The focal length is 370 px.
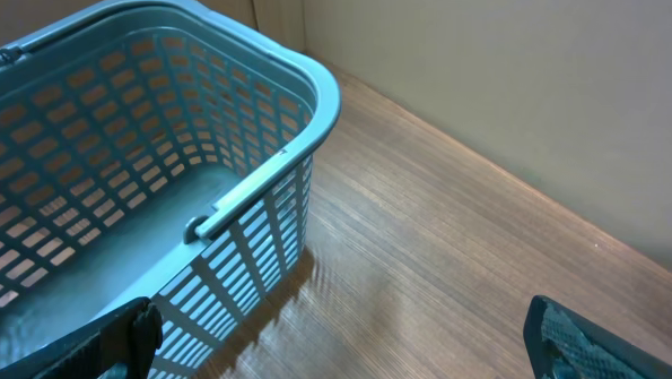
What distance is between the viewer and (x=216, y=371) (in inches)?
17.15

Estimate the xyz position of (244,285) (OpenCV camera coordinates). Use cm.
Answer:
(-9.0, 9.5, 36.3)

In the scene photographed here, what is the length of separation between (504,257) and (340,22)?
0.501m

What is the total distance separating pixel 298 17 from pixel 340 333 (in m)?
0.606

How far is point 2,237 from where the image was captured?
15.86 inches

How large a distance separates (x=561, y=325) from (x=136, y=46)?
46.7 centimetres

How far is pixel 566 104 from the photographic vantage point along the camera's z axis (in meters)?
0.481

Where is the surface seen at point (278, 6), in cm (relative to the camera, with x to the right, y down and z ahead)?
(-10.9, -34.6, 69.0)

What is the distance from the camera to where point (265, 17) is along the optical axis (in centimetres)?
68.5

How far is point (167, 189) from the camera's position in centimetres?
53.7

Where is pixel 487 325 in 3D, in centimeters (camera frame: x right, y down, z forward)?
(19.3, 17.2, 46.0)

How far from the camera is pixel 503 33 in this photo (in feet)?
1.584

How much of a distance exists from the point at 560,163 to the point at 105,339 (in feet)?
1.983

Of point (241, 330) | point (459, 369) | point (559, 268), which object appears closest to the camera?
point (459, 369)

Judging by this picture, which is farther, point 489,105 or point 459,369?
point 489,105

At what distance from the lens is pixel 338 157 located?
0.625m

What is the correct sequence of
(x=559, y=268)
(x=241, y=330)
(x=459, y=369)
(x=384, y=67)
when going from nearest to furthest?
(x=459, y=369) → (x=241, y=330) → (x=559, y=268) → (x=384, y=67)

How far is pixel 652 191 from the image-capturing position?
468 mm

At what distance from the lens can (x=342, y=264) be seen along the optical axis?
0.512m

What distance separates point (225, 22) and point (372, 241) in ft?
1.103

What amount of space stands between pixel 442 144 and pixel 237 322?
1.436ft

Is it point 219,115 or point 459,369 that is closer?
point 459,369

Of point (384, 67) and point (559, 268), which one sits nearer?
point (559, 268)
